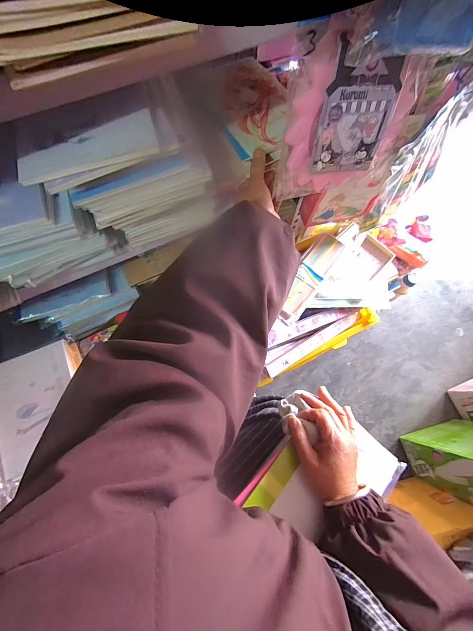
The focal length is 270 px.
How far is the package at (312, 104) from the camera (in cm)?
36.2
